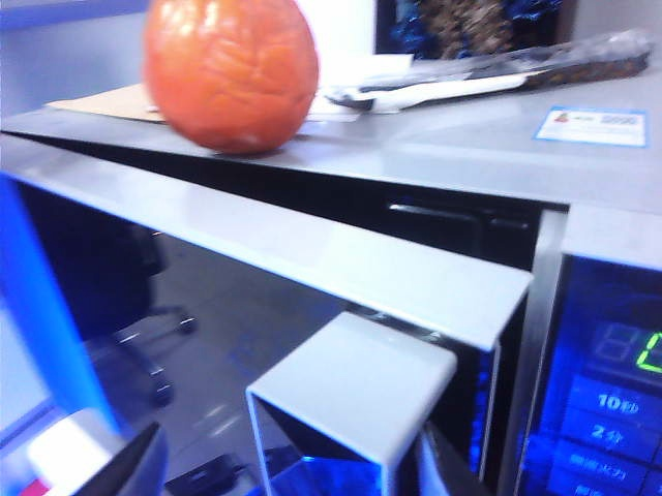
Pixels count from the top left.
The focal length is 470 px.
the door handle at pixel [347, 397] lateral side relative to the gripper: right
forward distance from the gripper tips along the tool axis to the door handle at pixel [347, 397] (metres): 0.007
